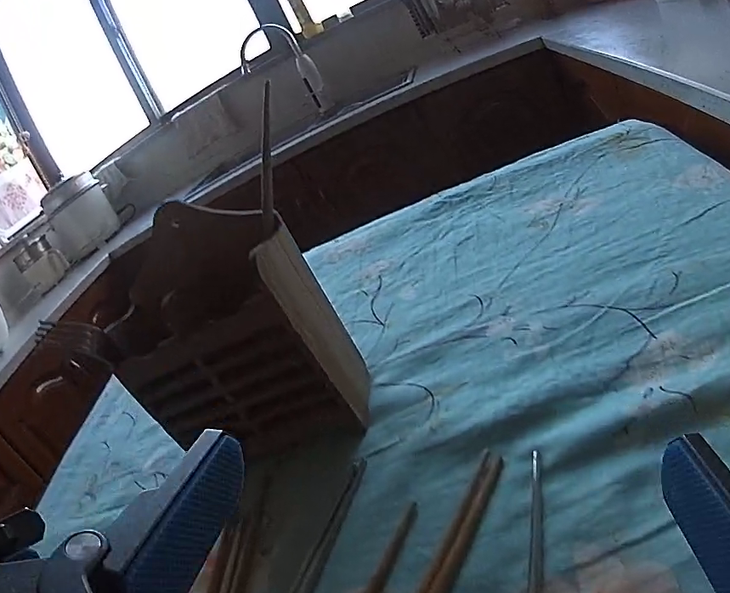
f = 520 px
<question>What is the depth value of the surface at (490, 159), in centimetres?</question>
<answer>127 cm</answer>
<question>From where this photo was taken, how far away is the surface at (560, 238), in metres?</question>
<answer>0.41 m</answer>
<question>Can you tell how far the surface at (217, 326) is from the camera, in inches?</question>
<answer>12 in</answer>
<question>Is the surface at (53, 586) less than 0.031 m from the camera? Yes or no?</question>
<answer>no</answer>
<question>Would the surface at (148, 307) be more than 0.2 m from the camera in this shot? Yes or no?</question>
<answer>yes</answer>
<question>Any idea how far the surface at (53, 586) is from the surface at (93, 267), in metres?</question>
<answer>1.68 m</answer>
